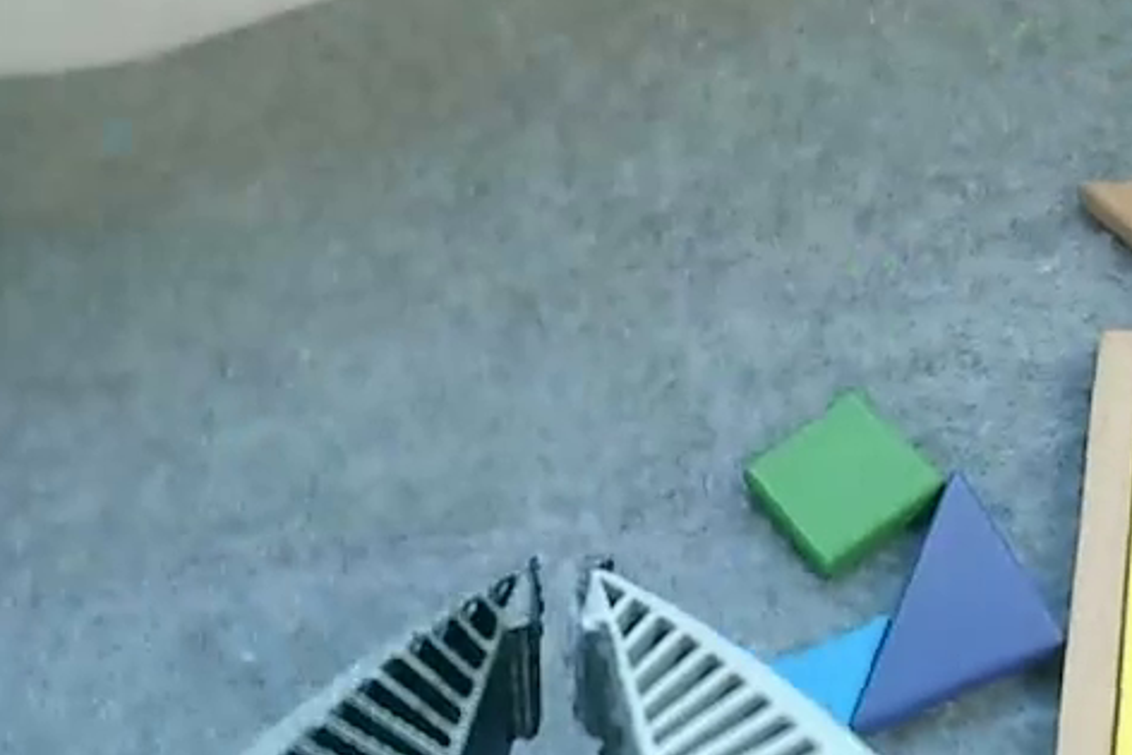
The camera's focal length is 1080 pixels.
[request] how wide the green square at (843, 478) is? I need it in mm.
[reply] 36
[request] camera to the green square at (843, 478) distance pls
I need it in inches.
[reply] 9.9
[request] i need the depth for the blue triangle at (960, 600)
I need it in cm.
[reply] 23.1
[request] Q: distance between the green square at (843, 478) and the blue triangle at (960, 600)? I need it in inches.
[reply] 1.5
